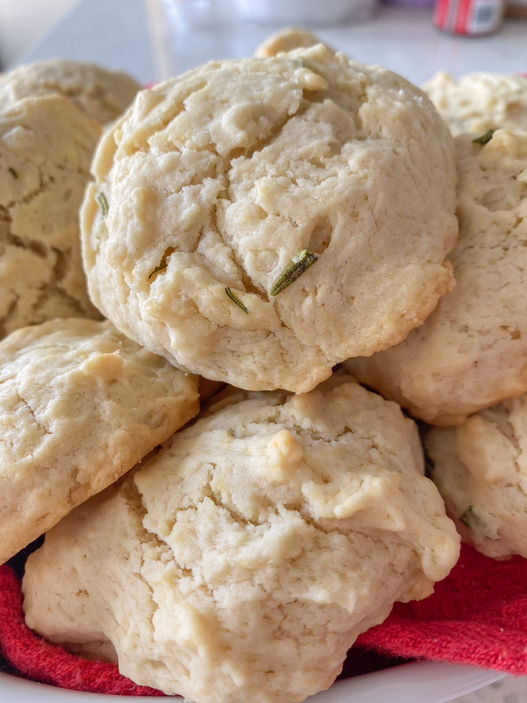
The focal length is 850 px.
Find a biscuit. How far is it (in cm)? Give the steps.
Position in the image: (263, 216)
Endpoints: (86, 264), (452, 171)
Span in pixels = √((452 - 86)² + (264 - 171)²) = 378 px
Actual span ≈ 7.3 cm
Depth = focal length · actual span / span in pixels = 850 · 7.3 / 378 = 16.4 cm
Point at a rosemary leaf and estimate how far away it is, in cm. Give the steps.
Position in the image: (294, 271)
Endpoints: (270, 294), (313, 253)
Span in pixels = √((313 - 270)² + (294 - 253)²) = 59 px
Actual span ≈ 1.1 cm
Depth = focal length · actual span / span in pixels = 850 · 1.1 / 59 = 15.8 cm
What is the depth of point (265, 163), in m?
0.165
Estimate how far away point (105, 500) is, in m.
0.172
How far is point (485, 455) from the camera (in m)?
0.177
